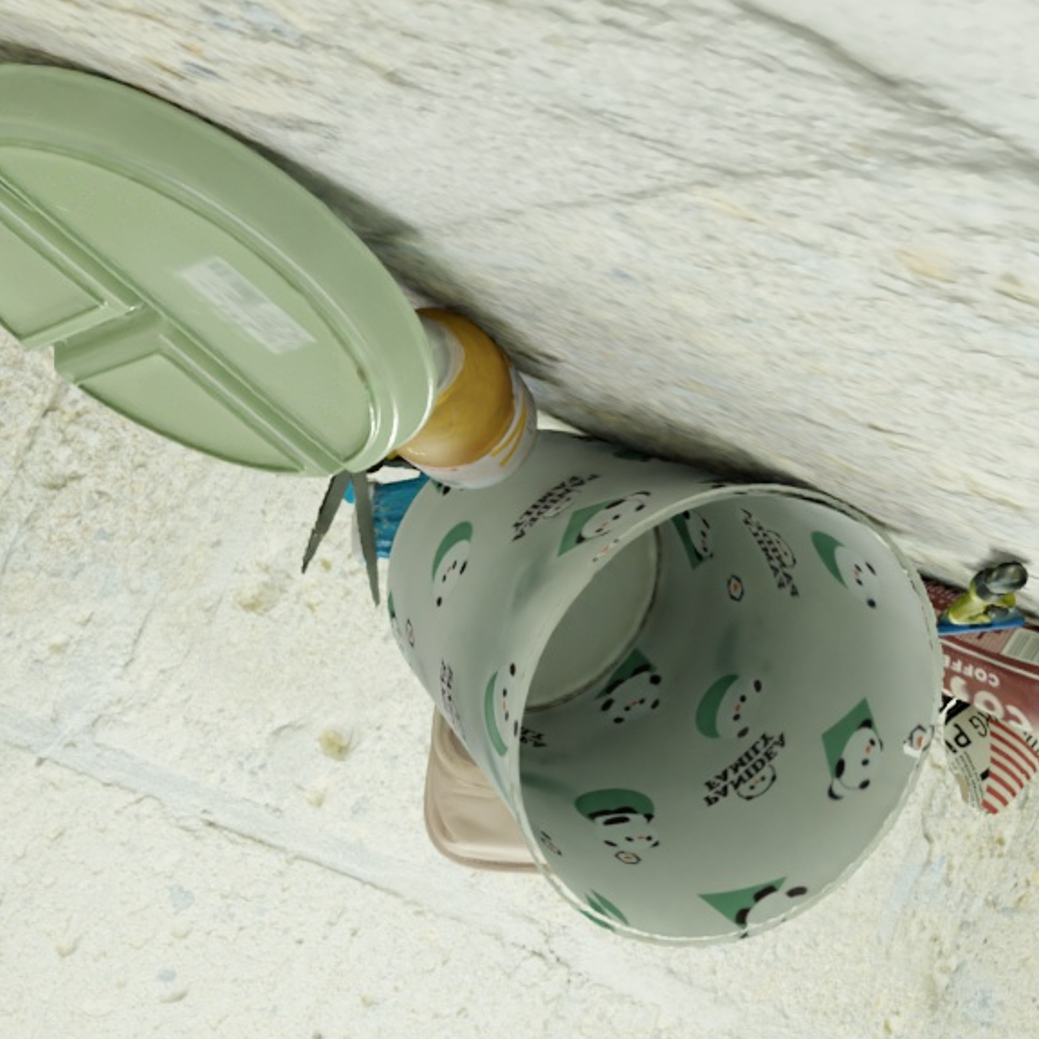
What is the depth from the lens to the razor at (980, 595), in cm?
75.7
